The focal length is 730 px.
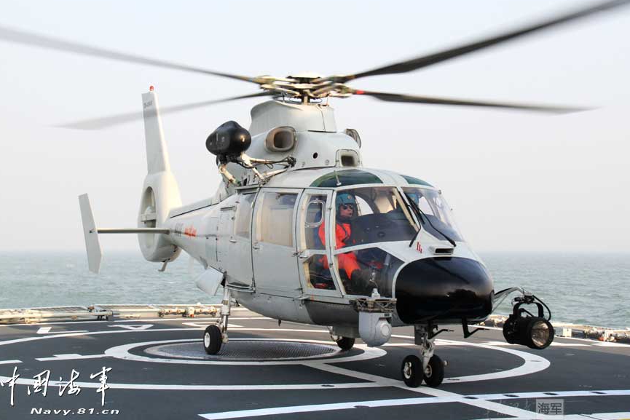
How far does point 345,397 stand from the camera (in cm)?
881

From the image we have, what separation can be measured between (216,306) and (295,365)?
32.7 feet

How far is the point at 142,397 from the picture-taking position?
341 inches

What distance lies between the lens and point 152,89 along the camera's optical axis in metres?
17.2

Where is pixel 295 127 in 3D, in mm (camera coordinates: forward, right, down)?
(12275, -329, -1377)

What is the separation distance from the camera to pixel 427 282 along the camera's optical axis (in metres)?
9.00

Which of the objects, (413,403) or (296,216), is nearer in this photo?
(413,403)

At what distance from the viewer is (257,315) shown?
2091cm

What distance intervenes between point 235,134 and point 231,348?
4300mm

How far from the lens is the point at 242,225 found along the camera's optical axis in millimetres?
12129

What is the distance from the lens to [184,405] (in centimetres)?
826

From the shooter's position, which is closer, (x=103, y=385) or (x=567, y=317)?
(x=103, y=385)

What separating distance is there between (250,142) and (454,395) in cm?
521

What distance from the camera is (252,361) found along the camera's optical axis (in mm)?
11918

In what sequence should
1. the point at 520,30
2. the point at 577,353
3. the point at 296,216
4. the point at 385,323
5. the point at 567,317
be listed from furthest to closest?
the point at 567,317, the point at 577,353, the point at 296,216, the point at 385,323, the point at 520,30

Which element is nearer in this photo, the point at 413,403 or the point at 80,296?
the point at 413,403

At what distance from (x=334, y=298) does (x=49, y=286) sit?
176 ft

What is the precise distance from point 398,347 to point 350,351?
1166 millimetres

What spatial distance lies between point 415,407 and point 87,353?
661 cm

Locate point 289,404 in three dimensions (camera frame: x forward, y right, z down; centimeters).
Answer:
(835, -29, 221)

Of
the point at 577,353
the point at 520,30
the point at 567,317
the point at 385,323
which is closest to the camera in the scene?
the point at 520,30

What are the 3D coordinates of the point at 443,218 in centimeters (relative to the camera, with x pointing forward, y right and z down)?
(1031, 181, 12)

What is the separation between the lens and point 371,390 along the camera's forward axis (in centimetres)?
934
